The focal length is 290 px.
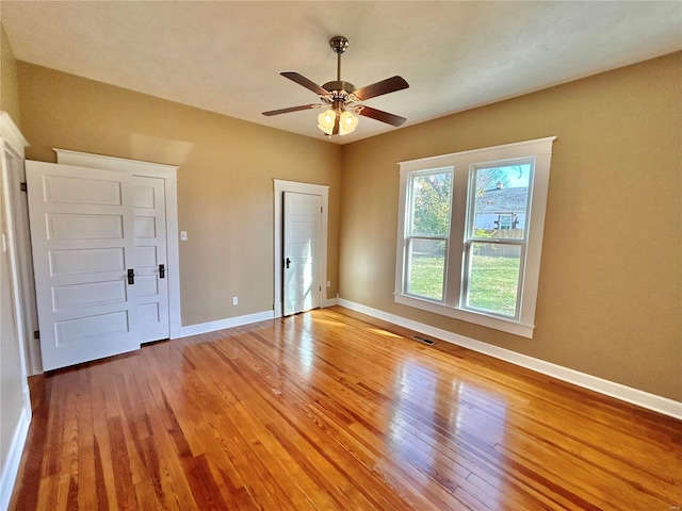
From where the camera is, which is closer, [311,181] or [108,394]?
[108,394]

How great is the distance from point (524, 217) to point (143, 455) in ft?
12.8

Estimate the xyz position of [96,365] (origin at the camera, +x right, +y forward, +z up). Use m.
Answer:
(-2.55, 3.05, -1.15)

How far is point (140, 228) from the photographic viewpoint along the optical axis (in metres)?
3.41

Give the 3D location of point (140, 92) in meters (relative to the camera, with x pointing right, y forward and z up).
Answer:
(-2.27, 3.30, 1.85)

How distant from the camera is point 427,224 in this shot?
412cm

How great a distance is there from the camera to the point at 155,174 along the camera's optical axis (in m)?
3.46

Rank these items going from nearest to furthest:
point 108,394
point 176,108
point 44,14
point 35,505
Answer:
point 35,505
point 44,14
point 108,394
point 176,108

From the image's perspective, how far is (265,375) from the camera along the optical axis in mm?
2920

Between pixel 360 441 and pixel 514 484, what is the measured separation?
944mm

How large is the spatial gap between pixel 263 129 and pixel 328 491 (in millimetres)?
4277

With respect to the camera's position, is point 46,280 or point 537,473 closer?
point 537,473

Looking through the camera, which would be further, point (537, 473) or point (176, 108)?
point (176, 108)

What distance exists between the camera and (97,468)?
178 cm

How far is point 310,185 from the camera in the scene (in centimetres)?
488

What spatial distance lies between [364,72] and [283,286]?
319 centimetres

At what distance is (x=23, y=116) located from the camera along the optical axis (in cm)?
276

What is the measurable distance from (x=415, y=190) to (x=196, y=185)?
2.99m

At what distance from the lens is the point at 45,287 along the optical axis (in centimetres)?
282

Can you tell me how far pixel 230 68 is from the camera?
2727 millimetres

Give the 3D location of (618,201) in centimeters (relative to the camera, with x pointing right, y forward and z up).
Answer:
(247, 260, 48)

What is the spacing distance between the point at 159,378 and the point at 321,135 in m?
3.99

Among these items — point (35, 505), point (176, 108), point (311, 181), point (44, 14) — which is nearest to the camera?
point (35, 505)
